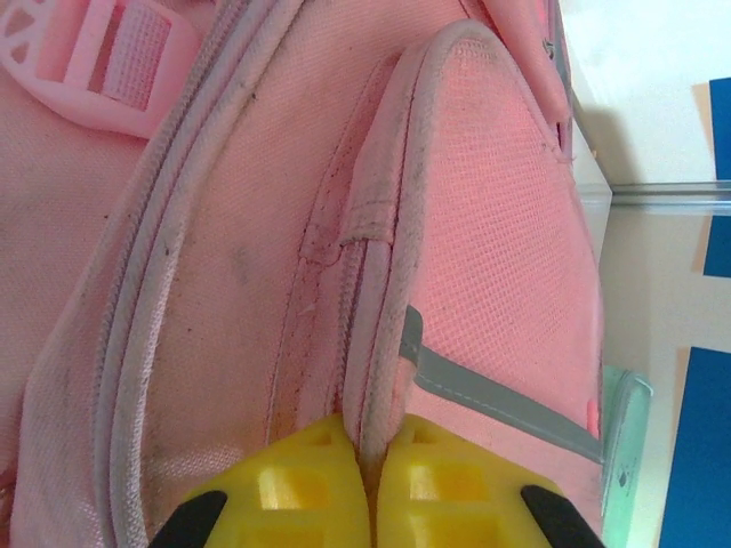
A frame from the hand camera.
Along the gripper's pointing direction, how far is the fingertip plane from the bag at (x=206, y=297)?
1.4 cm

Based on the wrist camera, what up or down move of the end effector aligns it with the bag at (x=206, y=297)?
up 2.6 cm

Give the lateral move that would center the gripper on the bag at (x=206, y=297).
left 3.6 cm

